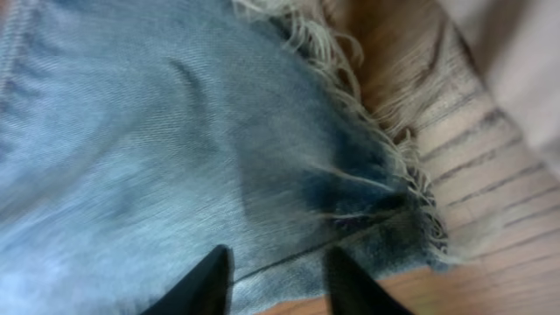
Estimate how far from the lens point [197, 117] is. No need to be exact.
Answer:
9 centimetres
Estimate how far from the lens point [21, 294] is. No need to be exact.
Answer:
22 centimetres
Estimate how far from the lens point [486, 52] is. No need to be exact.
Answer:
6 centimetres
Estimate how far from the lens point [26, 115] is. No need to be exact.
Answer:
10 centimetres
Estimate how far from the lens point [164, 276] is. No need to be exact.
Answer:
16 centimetres
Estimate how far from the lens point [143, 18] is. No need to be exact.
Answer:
7 centimetres
